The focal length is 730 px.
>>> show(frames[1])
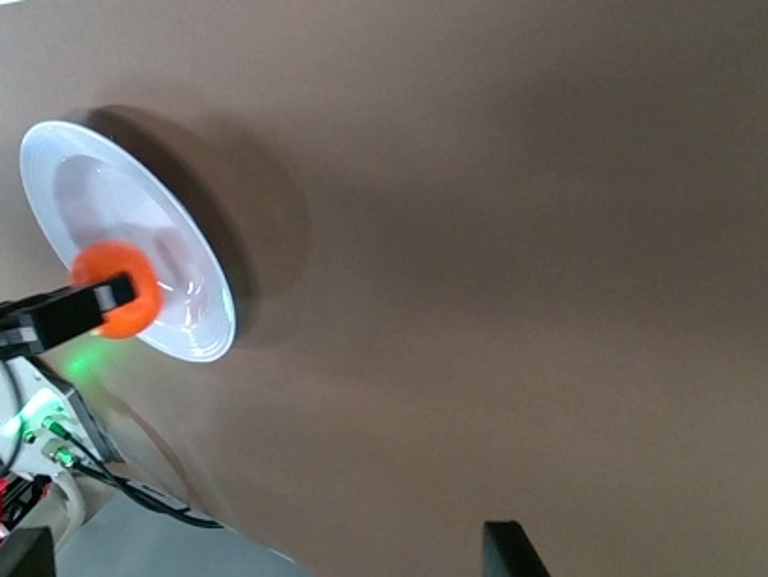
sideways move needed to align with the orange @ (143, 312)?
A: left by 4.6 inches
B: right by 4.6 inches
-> A: left by 4.6 inches
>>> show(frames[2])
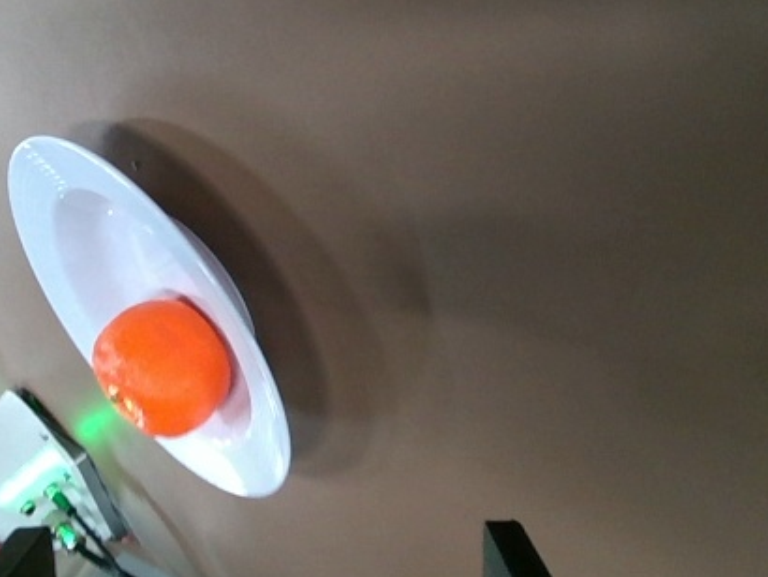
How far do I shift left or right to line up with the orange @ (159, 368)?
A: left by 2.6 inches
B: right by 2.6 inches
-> A: left by 2.6 inches
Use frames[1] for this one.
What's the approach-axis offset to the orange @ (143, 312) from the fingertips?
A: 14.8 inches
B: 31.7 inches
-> A: 14.8 inches
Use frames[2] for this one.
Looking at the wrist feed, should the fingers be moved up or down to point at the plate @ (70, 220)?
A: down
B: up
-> B: up
